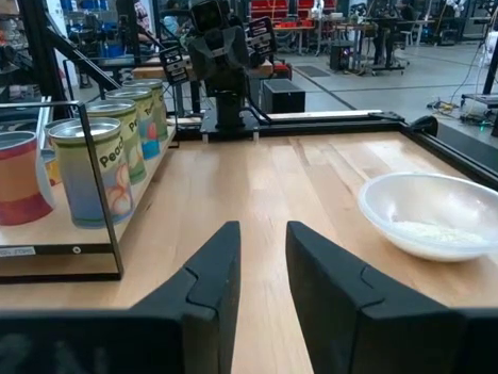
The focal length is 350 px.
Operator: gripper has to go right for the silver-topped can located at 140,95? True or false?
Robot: False
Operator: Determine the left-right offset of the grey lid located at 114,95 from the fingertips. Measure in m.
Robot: 0.18 to the left
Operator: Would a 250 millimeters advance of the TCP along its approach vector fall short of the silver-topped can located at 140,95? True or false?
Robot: True
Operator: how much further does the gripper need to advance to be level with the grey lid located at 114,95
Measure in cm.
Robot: 41
